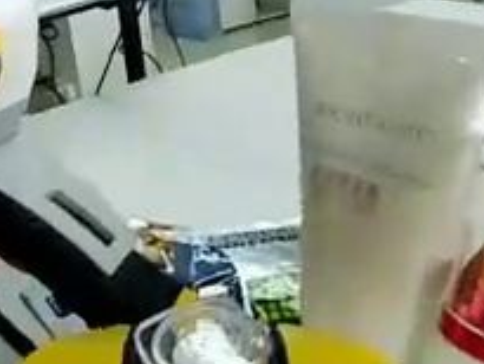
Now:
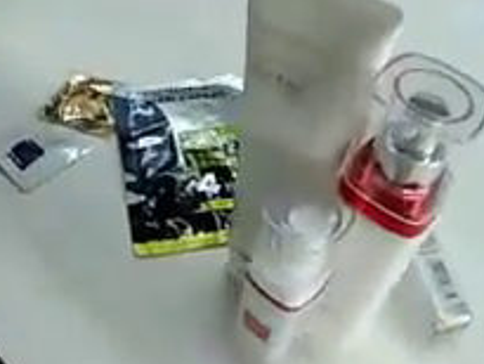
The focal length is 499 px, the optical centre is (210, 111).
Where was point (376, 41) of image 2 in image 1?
[473, 98]
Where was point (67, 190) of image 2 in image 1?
hidden
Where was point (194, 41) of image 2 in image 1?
[270, 183]
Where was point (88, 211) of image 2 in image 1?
out of view
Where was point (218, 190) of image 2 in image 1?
hidden
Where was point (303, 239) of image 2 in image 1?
out of view
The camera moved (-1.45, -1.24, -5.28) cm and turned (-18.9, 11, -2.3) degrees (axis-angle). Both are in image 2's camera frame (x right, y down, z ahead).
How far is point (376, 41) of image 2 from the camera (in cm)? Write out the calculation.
Match in image 1: (473, 98)
Lens distortion: too large to triangulate
Estimated depth ≈ 15.2 cm
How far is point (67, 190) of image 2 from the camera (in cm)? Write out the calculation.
Match in image 1: hidden, so can't triangulate
Estimated depth ≈ 31.9 cm
